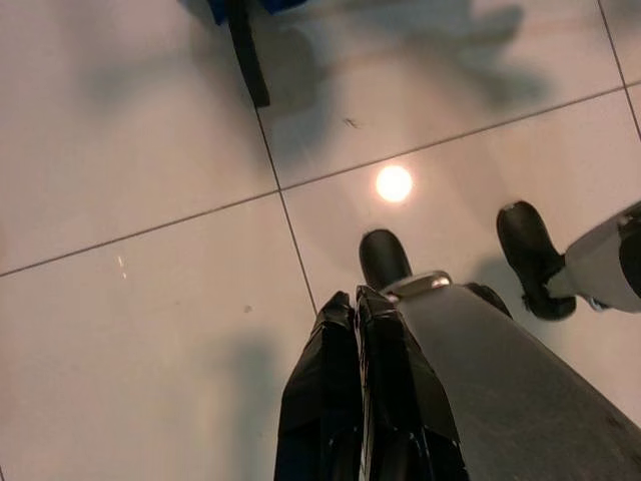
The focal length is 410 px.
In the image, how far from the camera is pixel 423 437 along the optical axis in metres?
0.07

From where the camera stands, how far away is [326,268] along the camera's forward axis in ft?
2.09

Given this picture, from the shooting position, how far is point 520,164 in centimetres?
64.7

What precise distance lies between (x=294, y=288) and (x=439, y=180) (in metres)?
0.28

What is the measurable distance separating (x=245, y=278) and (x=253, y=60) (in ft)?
1.06

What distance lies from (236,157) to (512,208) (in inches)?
16.67

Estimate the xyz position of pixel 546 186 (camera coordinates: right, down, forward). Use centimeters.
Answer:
(35.3, -8.4, 64.4)

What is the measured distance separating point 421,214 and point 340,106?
21.3 cm

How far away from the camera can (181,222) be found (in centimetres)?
62.2

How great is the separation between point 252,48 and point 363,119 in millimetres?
196

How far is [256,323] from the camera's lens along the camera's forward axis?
616 mm

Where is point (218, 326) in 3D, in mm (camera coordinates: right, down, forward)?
(-161, 131, 619)

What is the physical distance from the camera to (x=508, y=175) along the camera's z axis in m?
0.65

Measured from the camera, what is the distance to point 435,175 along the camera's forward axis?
2.115 ft

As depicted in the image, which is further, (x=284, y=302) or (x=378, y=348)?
(x=284, y=302)

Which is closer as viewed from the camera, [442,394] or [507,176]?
[442,394]

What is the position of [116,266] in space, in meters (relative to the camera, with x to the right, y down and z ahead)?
(-0.321, 0.040, 0.626)

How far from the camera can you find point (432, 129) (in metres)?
0.64

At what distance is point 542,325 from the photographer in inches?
24.99

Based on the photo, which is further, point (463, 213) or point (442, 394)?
point (463, 213)

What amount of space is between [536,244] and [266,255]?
396 mm
